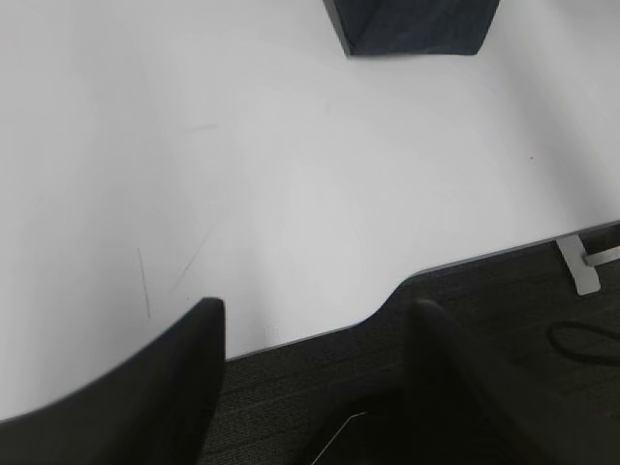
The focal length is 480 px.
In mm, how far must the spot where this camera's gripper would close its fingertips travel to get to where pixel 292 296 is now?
230

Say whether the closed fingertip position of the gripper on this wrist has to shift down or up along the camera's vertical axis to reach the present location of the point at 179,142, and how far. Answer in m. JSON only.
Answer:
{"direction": "up", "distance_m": 0.091}

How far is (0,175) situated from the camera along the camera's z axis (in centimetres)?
35.9

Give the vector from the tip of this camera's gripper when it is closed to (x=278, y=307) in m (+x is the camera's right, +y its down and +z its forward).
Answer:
(-0.025, 0.034, 0.225)

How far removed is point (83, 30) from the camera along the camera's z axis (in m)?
0.412

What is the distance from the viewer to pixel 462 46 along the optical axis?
16.70 inches

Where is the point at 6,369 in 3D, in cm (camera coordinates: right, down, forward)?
(-19.9, 10.1, 31.6)

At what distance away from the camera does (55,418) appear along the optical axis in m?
0.065

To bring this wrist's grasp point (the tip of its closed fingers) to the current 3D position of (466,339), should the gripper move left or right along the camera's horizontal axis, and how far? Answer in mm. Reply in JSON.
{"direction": "right", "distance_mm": 29}

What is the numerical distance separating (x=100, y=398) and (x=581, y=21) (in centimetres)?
51.2

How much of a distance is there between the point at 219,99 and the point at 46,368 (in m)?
0.240

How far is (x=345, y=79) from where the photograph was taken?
1.376 feet

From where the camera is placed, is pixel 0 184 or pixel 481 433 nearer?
pixel 481 433

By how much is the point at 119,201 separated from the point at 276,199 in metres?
0.119

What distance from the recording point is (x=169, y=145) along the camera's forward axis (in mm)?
385

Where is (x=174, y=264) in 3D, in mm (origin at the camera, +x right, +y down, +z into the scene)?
(-99, 36, 352)

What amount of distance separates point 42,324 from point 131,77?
0.206 m

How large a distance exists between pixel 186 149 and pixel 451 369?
0.332 m

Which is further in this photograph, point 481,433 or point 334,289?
point 334,289

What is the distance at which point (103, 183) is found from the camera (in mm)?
367

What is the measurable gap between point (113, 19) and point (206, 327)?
0.405 m

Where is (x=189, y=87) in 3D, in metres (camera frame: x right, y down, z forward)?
(-0.102, -0.110, 0.407)

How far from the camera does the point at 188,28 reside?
429mm

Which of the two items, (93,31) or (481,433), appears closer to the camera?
(481,433)

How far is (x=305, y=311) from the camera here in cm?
34.6
